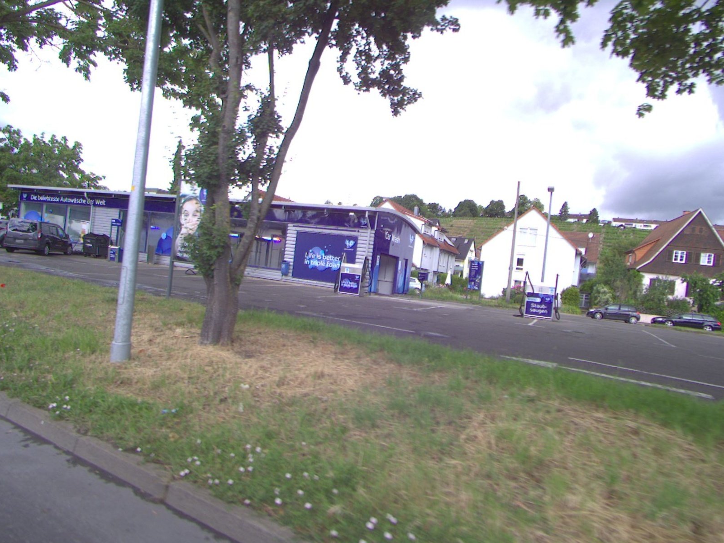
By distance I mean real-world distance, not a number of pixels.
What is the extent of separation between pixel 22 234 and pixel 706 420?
2886 cm

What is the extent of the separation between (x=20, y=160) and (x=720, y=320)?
202 feet

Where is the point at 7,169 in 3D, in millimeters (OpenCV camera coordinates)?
(-32184, -8841, 41974)

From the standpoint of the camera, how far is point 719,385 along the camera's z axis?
6887mm

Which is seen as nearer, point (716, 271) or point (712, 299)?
point (712, 299)

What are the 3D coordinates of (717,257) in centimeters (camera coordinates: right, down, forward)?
(3354, -120, 4092)

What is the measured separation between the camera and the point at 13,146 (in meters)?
41.2

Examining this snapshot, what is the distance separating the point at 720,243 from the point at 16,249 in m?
54.5

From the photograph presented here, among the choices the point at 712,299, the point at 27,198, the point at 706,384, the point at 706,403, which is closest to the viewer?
the point at 706,403

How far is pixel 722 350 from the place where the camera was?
13.1 meters

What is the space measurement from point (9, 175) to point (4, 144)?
482cm

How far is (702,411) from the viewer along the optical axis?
13.9 ft

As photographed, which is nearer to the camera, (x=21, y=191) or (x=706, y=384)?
(x=706, y=384)

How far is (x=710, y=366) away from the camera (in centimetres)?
900

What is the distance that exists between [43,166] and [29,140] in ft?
13.3

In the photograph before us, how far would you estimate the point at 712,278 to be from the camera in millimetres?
36497

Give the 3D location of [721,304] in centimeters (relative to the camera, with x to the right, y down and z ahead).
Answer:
(3073, 274, 3696)

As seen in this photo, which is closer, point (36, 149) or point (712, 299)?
point (712, 299)

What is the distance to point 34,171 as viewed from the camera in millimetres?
44758

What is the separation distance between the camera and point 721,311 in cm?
3721

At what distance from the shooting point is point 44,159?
45197 millimetres

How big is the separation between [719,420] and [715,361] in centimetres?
761

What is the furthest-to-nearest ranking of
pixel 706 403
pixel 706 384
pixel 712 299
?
pixel 712 299 > pixel 706 384 > pixel 706 403
